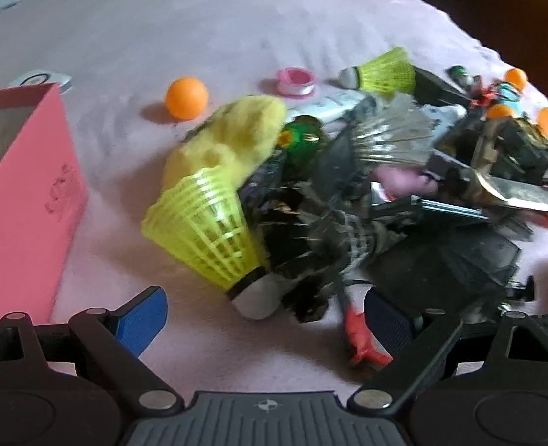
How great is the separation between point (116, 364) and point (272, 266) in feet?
0.443

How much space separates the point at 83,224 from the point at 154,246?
0.060m

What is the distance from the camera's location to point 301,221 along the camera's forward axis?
19.1 centimetres

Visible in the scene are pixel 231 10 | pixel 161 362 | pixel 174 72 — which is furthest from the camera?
pixel 231 10

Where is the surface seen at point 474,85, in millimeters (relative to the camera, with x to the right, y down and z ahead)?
(282, -187, 427)

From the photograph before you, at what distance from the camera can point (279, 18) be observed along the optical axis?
1.841ft

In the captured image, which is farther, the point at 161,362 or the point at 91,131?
the point at 91,131

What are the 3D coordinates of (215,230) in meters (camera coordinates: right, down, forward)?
(-0.031, 0.004, 0.192)

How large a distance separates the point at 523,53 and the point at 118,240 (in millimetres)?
1663

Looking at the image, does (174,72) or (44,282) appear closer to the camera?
(44,282)

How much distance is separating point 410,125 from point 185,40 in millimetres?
363

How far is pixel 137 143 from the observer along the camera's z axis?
30.0 cm

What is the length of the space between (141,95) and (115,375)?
35.4 centimetres

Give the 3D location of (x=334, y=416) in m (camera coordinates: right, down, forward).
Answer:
(0.011, 0.034, 0.057)

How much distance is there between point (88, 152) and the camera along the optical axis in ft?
0.949

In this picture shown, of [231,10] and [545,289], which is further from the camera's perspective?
[231,10]

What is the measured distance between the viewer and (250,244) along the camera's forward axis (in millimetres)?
203

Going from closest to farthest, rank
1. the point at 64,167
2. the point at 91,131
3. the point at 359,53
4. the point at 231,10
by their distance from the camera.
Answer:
the point at 64,167 < the point at 91,131 < the point at 359,53 < the point at 231,10

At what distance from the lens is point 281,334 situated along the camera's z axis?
0.197m

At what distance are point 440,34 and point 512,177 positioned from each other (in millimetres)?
502

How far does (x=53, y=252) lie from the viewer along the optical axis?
19.6cm

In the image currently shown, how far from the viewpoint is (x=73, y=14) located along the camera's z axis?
602mm

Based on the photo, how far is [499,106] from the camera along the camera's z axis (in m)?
0.308
